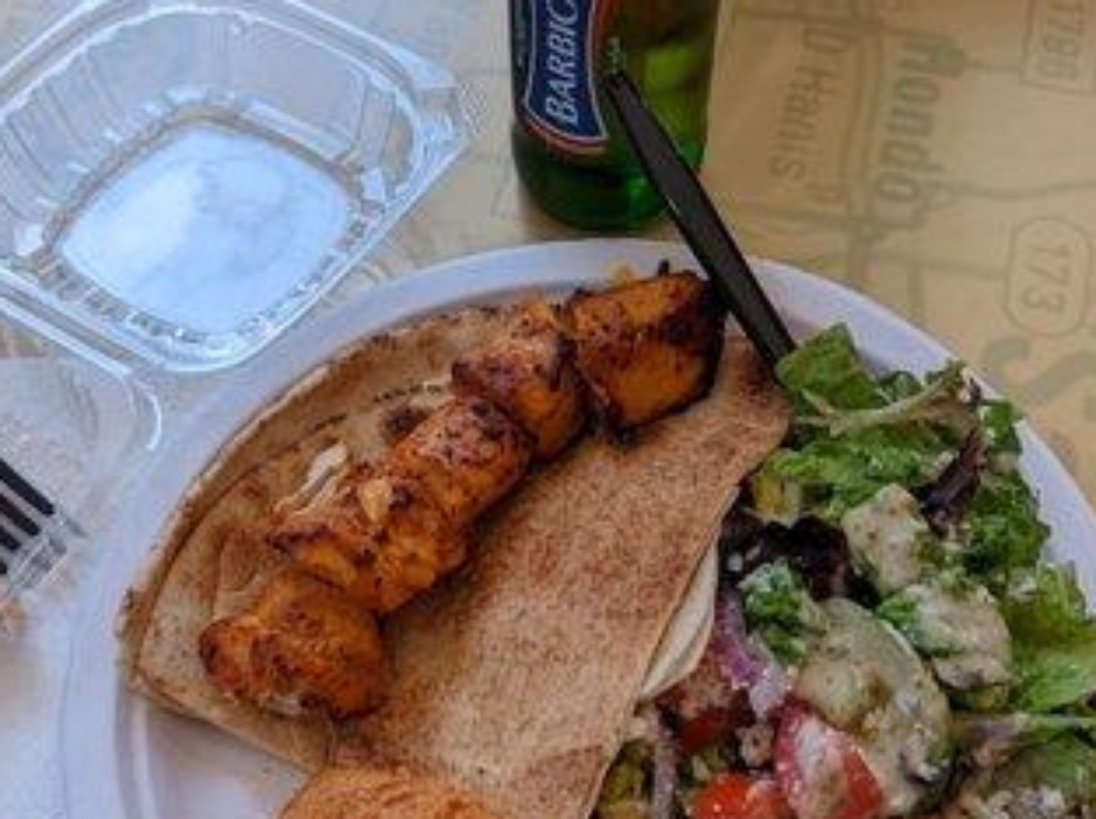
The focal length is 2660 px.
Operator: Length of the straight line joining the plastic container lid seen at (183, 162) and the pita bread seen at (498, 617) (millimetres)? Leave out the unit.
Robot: 182
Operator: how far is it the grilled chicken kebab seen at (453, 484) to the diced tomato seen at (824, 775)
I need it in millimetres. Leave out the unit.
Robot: 111
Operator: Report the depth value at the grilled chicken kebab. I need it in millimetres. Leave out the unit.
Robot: 618
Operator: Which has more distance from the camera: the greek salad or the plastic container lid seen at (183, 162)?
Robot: plastic container lid
